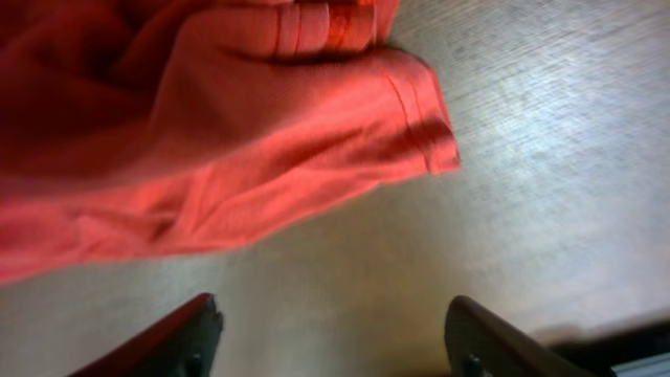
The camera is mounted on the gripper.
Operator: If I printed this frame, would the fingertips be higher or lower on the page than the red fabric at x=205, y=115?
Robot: The fingertips are lower in the frame.
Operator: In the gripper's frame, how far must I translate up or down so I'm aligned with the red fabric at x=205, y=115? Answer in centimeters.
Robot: You'd move 5.0 cm up.
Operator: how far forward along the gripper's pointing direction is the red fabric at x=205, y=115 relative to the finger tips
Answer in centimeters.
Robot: It's 2.2 cm.
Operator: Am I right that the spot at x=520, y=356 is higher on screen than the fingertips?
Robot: No.
